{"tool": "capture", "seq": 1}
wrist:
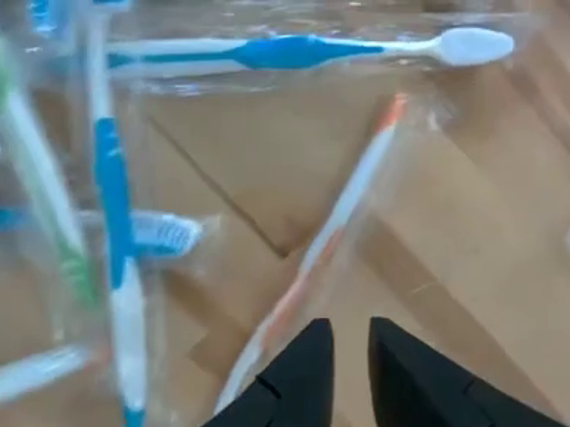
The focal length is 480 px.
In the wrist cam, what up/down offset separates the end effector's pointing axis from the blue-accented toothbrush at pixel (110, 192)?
1.9 centimeters up
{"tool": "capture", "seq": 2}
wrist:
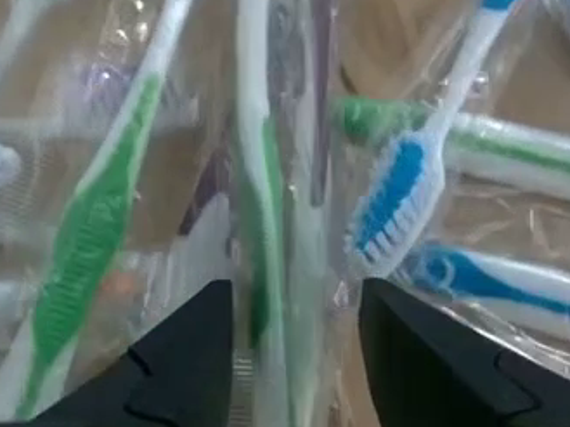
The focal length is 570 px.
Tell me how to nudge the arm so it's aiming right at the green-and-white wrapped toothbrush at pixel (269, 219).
0.8 centimeters to the left; 1.5 centimeters up
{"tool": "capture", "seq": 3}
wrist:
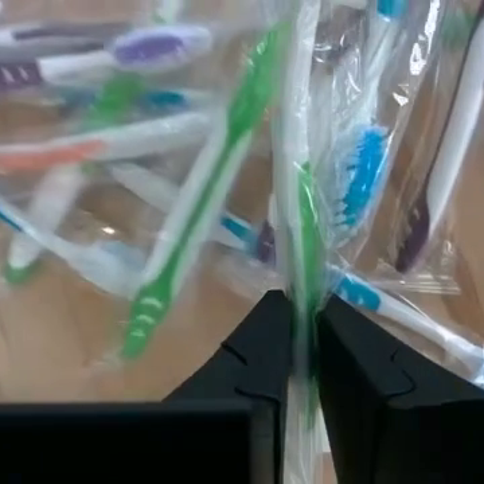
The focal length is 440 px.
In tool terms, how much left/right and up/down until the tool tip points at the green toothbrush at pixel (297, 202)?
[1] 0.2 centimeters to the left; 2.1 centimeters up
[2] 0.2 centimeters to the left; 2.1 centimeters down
1
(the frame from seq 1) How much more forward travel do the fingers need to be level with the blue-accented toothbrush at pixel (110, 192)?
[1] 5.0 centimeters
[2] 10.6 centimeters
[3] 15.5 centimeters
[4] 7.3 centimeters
4
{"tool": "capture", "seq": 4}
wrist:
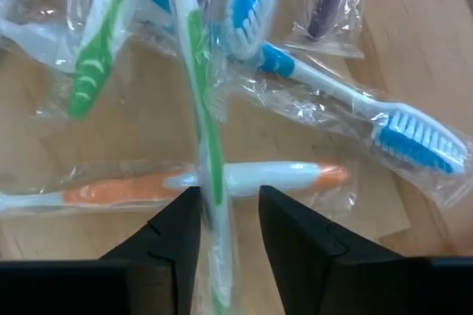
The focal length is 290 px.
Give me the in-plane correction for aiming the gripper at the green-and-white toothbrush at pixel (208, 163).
1.1 centimeters to the left; 1.4 centimeters up
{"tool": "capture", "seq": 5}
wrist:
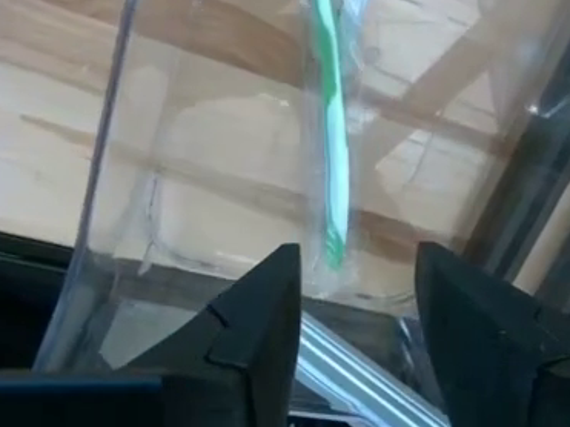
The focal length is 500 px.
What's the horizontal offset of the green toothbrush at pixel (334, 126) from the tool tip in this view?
0.6 centimeters to the left
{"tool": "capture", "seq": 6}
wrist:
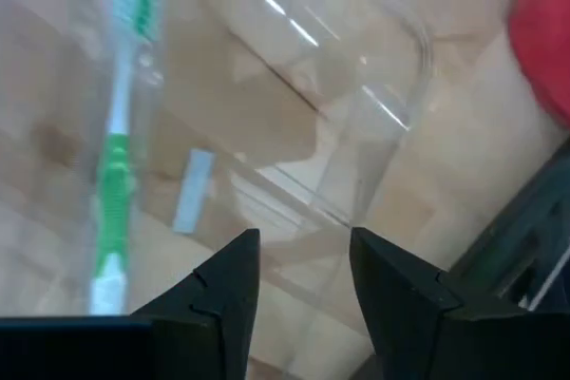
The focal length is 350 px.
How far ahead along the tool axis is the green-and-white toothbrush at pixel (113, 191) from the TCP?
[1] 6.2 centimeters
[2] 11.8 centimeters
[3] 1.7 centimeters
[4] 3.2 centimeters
4
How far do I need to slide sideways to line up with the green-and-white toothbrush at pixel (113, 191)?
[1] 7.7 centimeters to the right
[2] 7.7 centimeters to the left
2
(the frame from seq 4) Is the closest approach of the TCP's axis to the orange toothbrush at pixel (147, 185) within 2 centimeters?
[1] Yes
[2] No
2
